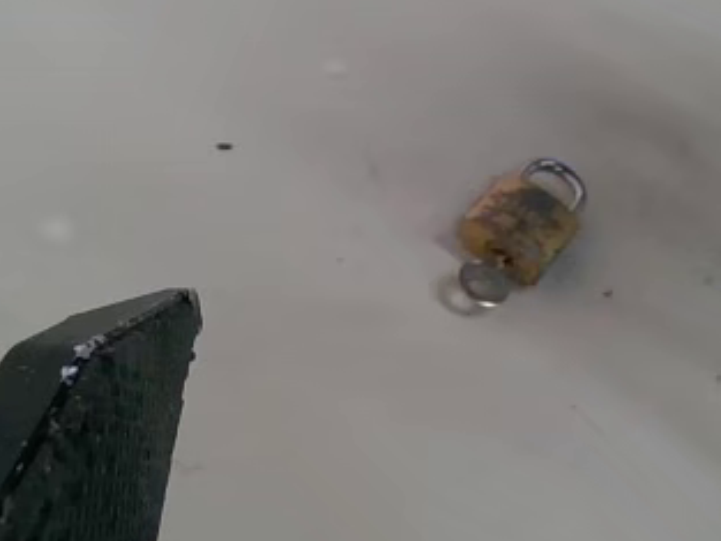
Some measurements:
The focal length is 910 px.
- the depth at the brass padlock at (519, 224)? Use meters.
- roughly 0.226m
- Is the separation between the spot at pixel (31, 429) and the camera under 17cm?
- yes
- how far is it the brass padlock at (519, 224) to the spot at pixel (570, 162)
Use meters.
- roughly 0.045m
